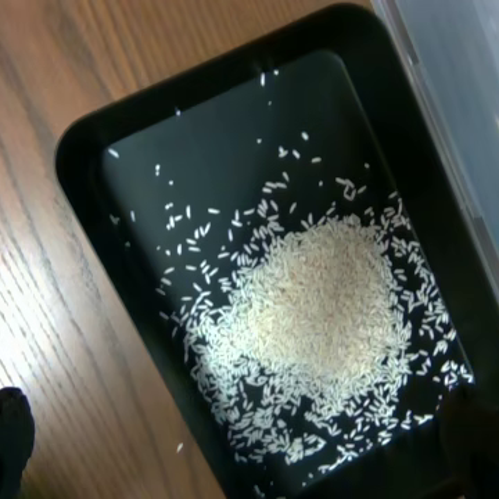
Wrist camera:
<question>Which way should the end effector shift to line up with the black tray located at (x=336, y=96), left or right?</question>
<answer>Looks like right.</answer>
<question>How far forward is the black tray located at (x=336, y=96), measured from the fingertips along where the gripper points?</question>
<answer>8.3in forward.</answer>
